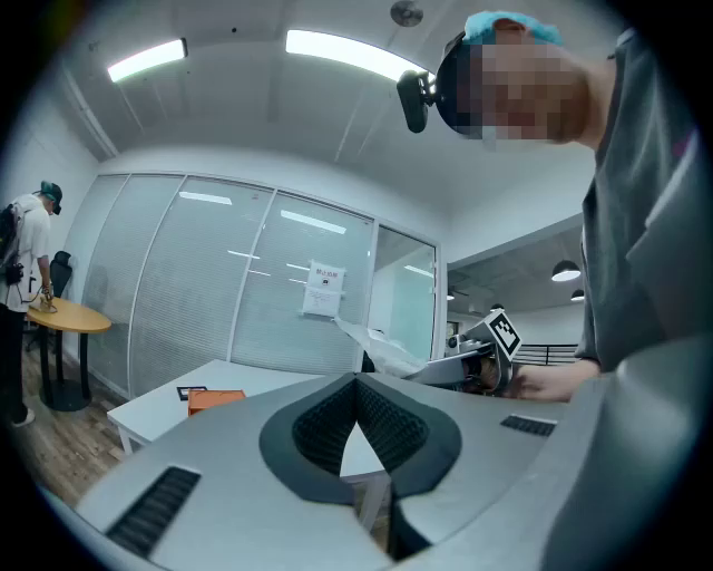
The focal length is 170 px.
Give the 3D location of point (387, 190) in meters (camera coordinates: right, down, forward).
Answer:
(0.371, -1.197, 1.920)

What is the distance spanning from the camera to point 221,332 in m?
1.11

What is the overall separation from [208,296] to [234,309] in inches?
10.21

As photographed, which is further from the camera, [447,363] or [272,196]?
[272,196]

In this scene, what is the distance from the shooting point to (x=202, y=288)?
111.0 cm

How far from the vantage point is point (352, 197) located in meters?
1.73

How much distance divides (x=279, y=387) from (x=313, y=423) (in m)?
1.10

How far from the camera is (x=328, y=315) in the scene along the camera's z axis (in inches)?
56.85

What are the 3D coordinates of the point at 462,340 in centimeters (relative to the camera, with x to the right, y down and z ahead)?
(16.4, 8.6, 23.0)

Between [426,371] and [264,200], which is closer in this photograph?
[426,371]

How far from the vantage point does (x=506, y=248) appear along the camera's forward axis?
57.73 inches

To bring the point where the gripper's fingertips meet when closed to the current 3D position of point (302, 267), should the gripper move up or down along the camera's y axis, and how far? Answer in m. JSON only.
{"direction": "up", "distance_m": 0.218}

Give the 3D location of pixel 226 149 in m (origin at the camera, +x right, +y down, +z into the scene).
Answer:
(-1.495, -1.556, 1.313)

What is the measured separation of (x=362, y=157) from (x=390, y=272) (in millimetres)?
1533

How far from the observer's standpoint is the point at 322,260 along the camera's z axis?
151.0 centimetres

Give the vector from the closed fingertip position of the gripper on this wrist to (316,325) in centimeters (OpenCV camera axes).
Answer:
(-35.4, 28.4, 128.7)

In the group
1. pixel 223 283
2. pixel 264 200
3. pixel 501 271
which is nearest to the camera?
pixel 223 283

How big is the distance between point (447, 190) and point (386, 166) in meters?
1.10

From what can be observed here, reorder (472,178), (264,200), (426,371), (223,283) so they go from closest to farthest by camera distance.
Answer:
(426,371) → (223,283) → (264,200) → (472,178)

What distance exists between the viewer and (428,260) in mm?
2036

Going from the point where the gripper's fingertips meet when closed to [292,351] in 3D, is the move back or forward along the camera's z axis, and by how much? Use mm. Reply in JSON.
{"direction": "forward", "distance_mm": 1180}

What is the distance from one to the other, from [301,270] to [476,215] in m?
2.19

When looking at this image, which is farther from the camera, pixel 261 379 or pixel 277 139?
pixel 277 139

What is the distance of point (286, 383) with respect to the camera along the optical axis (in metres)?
0.98

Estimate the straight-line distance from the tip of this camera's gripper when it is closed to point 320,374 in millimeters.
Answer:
1445

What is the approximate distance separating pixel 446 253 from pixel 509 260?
2052 millimetres

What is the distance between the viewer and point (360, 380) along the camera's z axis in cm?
10.0
